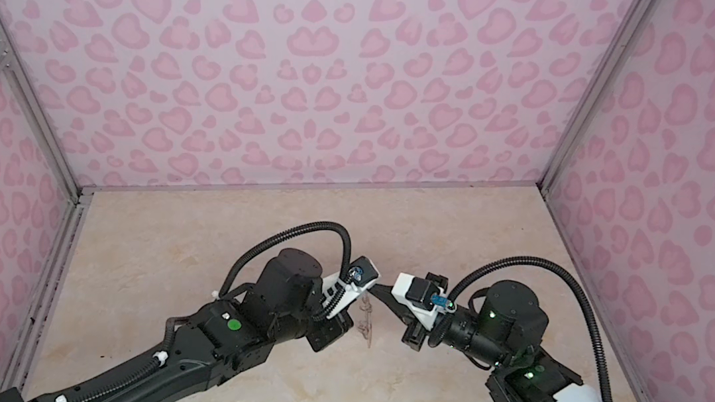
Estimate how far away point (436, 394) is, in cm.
90.2
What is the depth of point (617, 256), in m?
1.023
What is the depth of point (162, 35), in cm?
96.2
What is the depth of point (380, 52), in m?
0.991
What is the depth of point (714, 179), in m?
0.788
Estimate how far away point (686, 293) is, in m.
0.858
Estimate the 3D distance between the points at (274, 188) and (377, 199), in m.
0.253
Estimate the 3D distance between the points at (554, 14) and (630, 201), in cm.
39.7
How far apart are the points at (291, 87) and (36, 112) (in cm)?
54.5
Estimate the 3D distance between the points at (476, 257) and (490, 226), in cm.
10.9
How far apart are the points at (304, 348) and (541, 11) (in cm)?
77.4
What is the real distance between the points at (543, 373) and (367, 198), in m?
0.670
